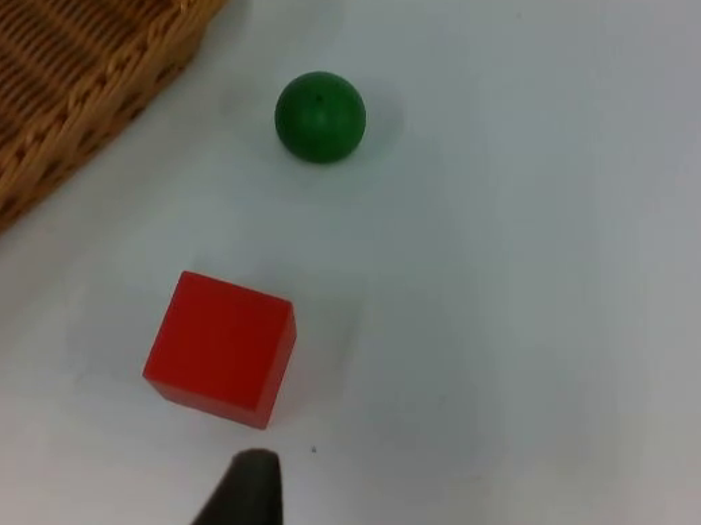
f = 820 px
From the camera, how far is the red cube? About 33.4cm
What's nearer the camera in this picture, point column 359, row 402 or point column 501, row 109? Point column 359, row 402
